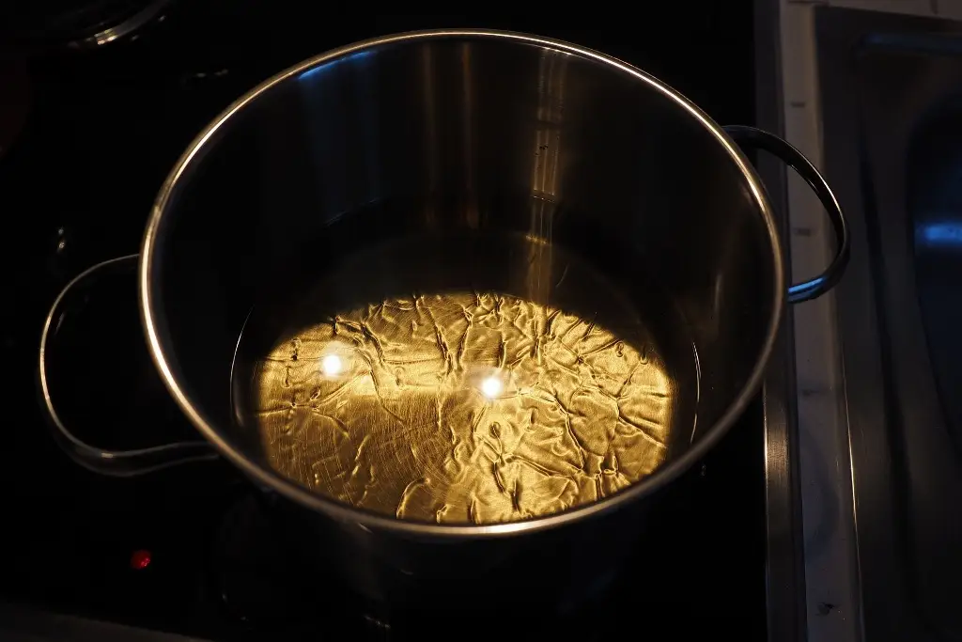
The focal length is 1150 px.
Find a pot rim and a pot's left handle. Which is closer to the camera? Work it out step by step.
Pot rim: pixel (455, 529), depth ≈ 37.4 cm
Pot's left handle: pixel (56, 419), depth ≈ 42.4 cm
Comparison: 37.4 < 42.4
Answer: pot rim
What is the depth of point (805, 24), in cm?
60.2
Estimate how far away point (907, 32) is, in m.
0.603
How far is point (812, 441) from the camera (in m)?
0.485
